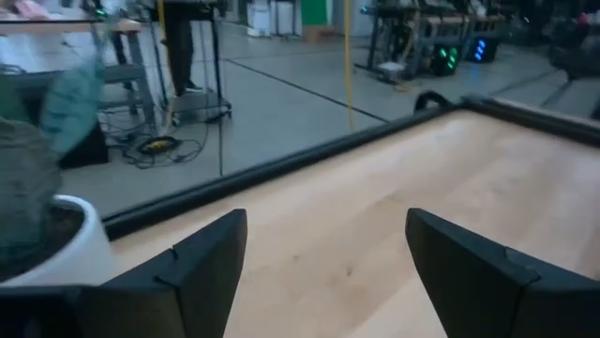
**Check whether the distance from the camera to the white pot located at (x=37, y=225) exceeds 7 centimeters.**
yes

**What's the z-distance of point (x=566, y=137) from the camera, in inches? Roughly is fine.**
Roughly 23 inches.

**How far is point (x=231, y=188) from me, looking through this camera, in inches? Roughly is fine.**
It's 15 inches away.

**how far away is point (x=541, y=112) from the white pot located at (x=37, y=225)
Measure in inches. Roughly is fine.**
It's about 35 inches.

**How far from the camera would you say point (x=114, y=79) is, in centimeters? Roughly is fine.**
211 centimeters from the camera.

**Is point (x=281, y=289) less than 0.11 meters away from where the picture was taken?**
no

